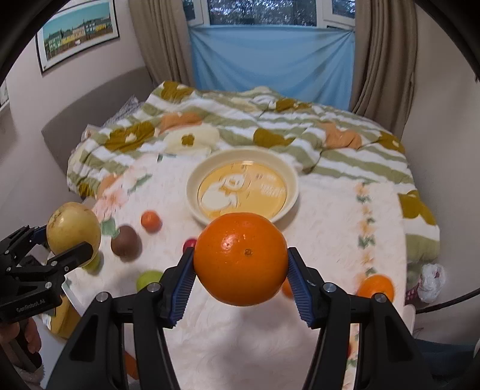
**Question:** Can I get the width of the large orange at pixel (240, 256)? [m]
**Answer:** Looks like 0.052 metres.

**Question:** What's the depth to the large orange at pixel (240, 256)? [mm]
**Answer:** About 89 millimetres.

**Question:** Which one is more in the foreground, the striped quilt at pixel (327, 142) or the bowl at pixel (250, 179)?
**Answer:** The bowl is closer.

